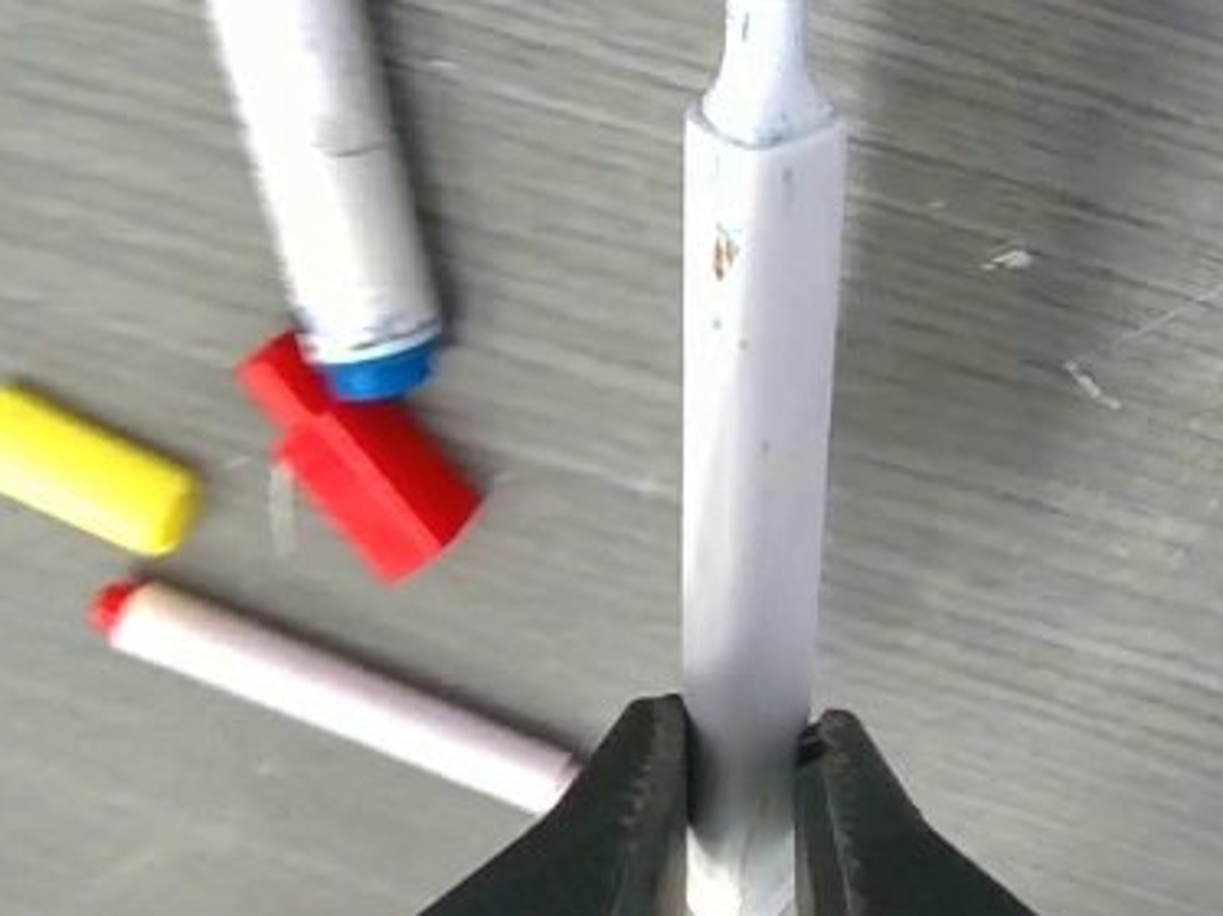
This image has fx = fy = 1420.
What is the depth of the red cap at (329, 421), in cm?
17.5
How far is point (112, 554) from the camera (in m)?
0.20
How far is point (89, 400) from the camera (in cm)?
19.3
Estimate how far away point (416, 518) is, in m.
0.18
